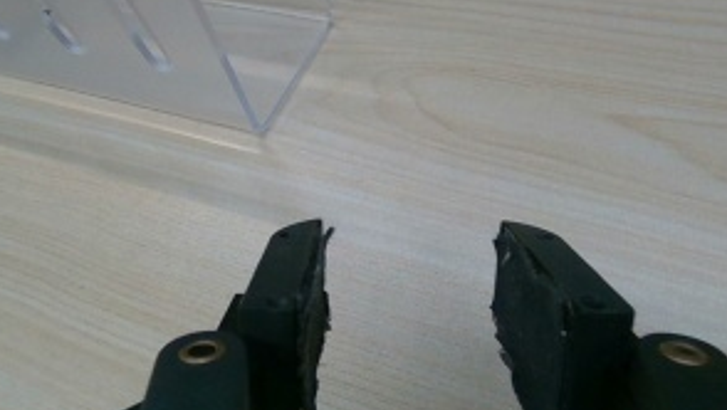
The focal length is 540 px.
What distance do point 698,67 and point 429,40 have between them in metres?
0.096

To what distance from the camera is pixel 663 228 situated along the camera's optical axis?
0.157 meters

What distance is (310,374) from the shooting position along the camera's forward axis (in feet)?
0.258

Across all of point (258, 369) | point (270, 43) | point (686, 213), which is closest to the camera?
point (258, 369)

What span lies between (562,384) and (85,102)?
219 mm

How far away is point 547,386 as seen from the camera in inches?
3.05

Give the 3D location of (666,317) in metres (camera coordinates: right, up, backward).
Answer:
(0.082, -0.030, -0.143)

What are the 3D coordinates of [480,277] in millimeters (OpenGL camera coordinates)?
(35, -22, -157)

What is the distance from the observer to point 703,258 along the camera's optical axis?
15.0 centimetres

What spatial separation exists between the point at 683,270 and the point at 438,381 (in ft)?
0.249

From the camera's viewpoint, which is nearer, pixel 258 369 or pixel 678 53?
pixel 258 369

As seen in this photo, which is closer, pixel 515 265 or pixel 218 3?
pixel 515 265

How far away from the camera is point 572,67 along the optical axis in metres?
0.196

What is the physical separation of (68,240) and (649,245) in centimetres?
18.9

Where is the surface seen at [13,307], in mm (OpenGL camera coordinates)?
(-116, -34, -175)

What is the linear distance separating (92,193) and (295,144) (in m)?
0.077

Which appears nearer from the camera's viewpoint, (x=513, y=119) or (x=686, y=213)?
(x=686, y=213)

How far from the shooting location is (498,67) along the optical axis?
20.1 centimetres

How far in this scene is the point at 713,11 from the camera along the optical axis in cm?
20.1

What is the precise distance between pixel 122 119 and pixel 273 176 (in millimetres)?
74

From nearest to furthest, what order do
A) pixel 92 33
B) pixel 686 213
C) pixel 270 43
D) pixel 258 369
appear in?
pixel 258 369
pixel 686 213
pixel 92 33
pixel 270 43

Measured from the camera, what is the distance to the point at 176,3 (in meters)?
0.152

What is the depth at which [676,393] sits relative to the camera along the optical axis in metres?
0.061
